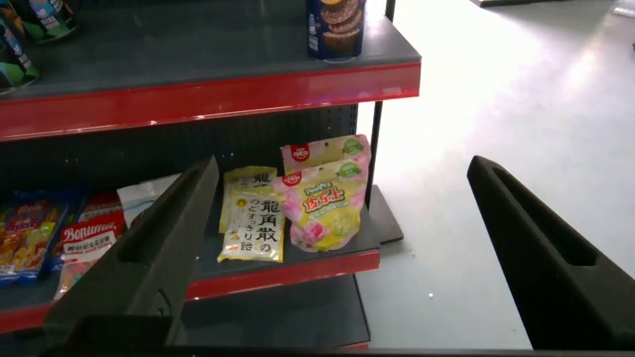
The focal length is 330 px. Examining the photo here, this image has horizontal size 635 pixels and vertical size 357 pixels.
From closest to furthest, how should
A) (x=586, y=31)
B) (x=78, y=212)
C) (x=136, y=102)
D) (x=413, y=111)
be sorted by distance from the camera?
(x=136, y=102)
(x=78, y=212)
(x=413, y=111)
(x=586, y=31)

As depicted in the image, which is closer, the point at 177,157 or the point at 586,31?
the point at 177,157

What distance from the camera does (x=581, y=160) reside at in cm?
176.7

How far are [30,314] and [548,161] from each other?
2.155 metres

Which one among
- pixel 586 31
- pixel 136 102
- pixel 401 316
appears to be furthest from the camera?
pixel 586 31

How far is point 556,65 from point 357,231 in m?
2.579

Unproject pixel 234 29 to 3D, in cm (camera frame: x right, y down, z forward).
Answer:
(-11.8, -21.4, 47.1)

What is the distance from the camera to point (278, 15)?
511 millimetres

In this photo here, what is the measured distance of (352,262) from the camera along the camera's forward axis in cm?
71.0

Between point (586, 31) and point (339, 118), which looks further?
point (586, 31)

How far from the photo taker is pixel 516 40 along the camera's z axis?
106.85 inches

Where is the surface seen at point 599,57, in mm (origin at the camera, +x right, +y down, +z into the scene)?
(2171, -926, 2505)

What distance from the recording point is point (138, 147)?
78.8 cm

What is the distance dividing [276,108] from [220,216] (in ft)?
1.468

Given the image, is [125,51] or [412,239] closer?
[125,51]

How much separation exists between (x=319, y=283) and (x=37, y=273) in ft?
2.402

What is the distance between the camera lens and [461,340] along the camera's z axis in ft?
3.721

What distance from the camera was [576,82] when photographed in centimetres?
227.7

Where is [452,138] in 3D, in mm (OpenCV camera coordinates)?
(784, -226, 1881)

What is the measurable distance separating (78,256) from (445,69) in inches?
95.34

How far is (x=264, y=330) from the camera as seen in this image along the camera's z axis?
98.9 cm

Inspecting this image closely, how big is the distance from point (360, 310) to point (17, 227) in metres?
0.906

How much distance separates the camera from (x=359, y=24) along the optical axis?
369 mm
